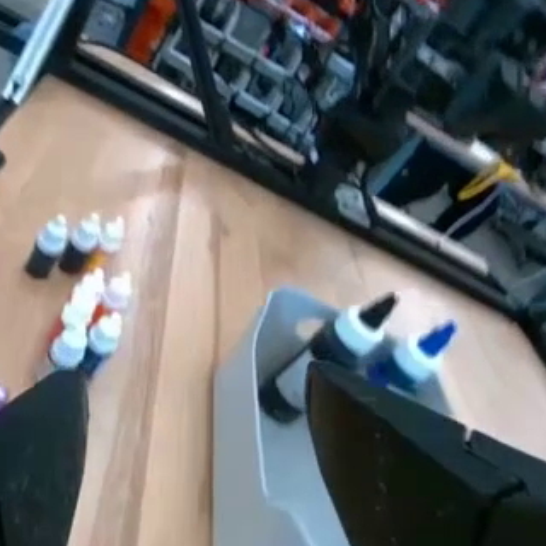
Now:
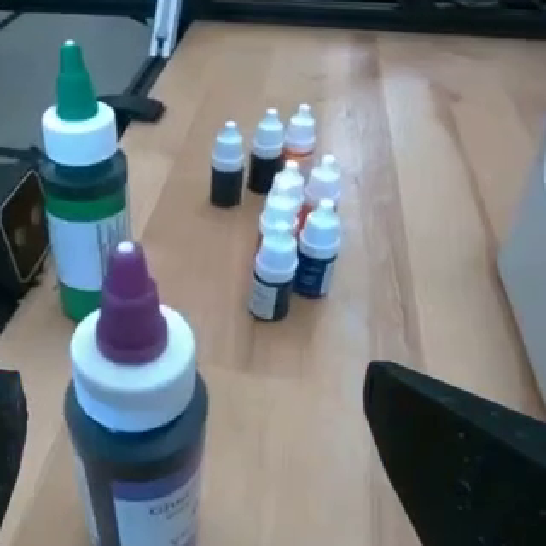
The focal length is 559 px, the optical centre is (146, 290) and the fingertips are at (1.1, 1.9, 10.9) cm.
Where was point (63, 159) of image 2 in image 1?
out of view
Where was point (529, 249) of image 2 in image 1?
[232, 381]
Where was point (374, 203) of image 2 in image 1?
[148, 307]
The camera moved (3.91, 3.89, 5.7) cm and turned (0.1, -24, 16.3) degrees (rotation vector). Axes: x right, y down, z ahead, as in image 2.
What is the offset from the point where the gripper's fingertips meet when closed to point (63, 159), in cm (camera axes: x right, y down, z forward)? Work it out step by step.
In image 1: out of view, so can't triangulate
Depth ≈ 20.5 cm
Right of the camera = (x - centre x) · depth / focal length = (63 - 146) · 20.5 / 559 = -3.0 cm
Down from the camera = (y - centre y) · depth / focal length = (159 - 290) · 20.5 / 559 = -4.8 cm
From the fingertips = (right, down, depth) - fingertips = (-3.0, -4.8, 20.5) - (1.1, 1.9, 10.9) = (-4.1, -6.7, 9.6) cm
Between the fingers? no
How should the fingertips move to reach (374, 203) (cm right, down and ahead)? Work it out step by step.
In image 1: (148, 307)
Lens distortion: small
Corrected for the turn = (148, 307) rotated by (-0.1, 24, -16.3) degrees = (399, 273)
Parallax in y = 273 - 203 = 70 px
Pixels from centre = 273 - 290 = -17 px
Depth = (focal length · move down - pixels from centre · move ahead) / parallax = (559 · 3.89 - (-17) · 5.7) / 70 = (2174.51 - (-96.9)) / 70 = 2271.41 / 70 = 32.4 cm
Right of the camera = (x - centre x) · depth / focal length = (374 - 146) · 32.4 / 559 = 13.2 cm
Down from the camera = (y - centre y) · depth / focal length = (203 - 290) · 32.4 / 559 = -5.0 cm
From the fingertips = (right, down, depth) - fingertips = (13.2, -5.0, 32.4) - (1.1, 1.9, 10.9) = (12.1, -6.9, 21.5) cm
Between the fingers? no
